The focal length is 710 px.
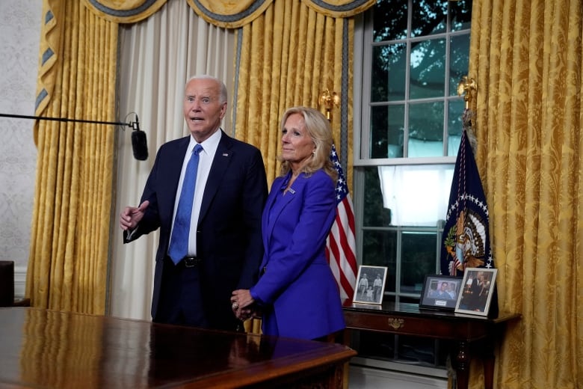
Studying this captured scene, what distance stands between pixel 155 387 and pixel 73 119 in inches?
180

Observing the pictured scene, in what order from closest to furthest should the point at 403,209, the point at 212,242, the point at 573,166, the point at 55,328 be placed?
the point at 55,328 → the point at 212,242 → the point at 573,166 → the point at 403,209

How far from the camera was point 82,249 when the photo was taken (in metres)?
5.55

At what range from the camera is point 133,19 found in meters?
5.55

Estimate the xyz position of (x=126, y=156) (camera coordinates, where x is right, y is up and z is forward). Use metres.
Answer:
(-1.31, 0.30, 5.63)

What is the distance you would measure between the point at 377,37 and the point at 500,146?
4.49 ft

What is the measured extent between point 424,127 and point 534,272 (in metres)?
1.29

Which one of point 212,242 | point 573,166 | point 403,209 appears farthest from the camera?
point 403,209

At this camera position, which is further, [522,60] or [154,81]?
[154,81]

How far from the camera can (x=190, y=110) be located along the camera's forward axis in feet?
9.60

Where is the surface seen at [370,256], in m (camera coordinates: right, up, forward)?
(0.54, -0.42, 4.82)

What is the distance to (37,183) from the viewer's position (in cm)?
562

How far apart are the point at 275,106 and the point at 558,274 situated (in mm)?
2133

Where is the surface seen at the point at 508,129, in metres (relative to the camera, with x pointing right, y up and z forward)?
(1.24, 0.37, 4.02)

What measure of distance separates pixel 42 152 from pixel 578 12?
13.2 feet

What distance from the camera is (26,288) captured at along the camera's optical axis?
5.59m

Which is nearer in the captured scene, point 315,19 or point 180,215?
point 180,215

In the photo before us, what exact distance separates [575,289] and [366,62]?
2.09 metres

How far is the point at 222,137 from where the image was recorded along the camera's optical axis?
2.97 metres

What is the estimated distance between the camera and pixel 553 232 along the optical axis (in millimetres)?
3820

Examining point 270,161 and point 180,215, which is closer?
point 180,215

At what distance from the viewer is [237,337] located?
183cm

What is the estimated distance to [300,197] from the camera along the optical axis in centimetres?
280
